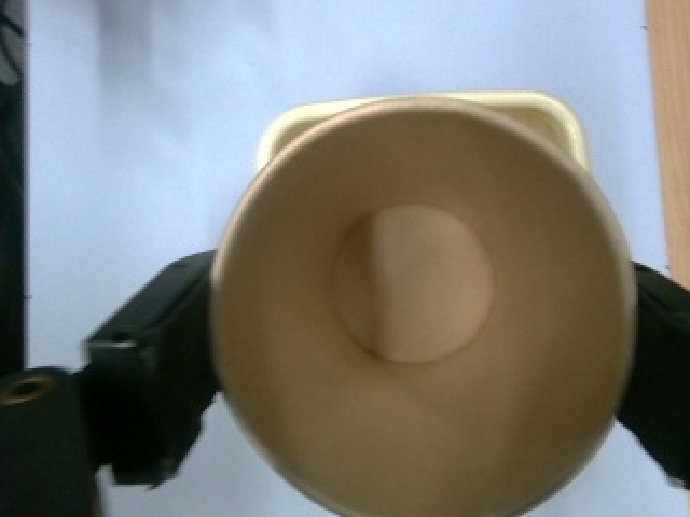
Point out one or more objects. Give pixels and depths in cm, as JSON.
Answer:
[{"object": "brown paper cup", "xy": [421, 291], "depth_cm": 15.5}]

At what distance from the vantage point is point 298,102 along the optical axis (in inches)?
14.67

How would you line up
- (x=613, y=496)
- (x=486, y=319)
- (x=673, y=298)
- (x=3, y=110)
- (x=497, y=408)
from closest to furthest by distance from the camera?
1. (x=673, y=298)
2. (x=497, y=408)
3. (x=486, y=319)
4. (x=613, y=496)
5. (x=3, y=110)

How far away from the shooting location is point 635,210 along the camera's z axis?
1.215 ft

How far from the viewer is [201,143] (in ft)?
1.214

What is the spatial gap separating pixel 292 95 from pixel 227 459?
287mm

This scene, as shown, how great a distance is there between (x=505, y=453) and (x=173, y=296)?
2.64 inches

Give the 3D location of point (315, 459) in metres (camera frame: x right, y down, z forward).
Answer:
(-0.005, 0.037, 0.086)

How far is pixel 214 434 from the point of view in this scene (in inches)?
14.09

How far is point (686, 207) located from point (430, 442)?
396 millimetres

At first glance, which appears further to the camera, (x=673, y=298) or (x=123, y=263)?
(x=123, y=263)

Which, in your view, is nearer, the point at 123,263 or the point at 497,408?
the point at 497,408

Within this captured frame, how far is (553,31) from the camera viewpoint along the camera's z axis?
37.8 cm

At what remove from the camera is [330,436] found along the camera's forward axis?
0.093 metres

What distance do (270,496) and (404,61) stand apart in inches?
14.01

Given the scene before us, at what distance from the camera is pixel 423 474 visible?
0.090m

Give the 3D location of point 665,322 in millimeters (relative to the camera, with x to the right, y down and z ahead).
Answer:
(49, 10, 70)

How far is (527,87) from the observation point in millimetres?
376
